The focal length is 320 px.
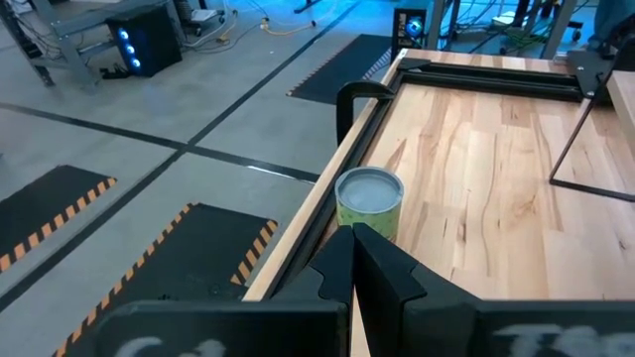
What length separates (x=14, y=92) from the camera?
2.786 m

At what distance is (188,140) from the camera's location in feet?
6.795

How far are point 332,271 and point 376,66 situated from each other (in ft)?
9.492

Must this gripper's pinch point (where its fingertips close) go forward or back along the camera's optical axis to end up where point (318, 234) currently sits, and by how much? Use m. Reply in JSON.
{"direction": "forward", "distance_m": 0.247}

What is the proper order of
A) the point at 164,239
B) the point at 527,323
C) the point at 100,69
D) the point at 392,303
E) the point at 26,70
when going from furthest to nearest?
the point at 26,70, the point at 100,69, the point at 164,239, the point at 392,303, the point at 527,323

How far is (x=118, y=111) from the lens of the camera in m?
2.424

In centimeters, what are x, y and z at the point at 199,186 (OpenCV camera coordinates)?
(-64.8, 2.7, 172.0)

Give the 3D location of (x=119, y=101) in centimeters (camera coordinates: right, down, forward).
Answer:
(-161.2, -64.3, 255.3)

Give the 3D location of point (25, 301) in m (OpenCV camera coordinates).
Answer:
(-1.177, 0.479, 1.269)

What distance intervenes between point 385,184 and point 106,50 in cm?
364.0

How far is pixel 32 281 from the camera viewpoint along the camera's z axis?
4.391 ft

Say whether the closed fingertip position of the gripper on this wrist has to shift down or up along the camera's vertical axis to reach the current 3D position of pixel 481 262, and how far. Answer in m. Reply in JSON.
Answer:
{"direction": "down", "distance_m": 0.064}

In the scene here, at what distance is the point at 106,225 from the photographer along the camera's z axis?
1.548 m

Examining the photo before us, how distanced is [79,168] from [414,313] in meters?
2.375

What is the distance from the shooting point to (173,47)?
299.6 centimetres

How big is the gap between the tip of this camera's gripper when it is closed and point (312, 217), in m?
0.266

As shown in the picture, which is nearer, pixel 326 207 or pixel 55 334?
pixel 326 207

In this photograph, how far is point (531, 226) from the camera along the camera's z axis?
35.8cm

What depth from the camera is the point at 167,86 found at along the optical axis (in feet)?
8.819

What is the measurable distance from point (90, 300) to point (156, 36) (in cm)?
240.5

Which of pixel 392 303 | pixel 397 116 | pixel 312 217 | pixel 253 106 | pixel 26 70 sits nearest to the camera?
pixel 392 303

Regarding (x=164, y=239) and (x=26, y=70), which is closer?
(x=164, y=239)

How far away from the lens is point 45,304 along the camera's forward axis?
1.256 meters

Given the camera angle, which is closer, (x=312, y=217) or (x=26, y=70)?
(x=312, y=217)

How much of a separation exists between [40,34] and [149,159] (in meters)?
1.971

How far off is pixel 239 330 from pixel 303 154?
6.114 feet

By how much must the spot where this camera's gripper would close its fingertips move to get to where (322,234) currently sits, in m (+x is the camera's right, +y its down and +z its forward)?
(-0.008, 0.041, 0.256)
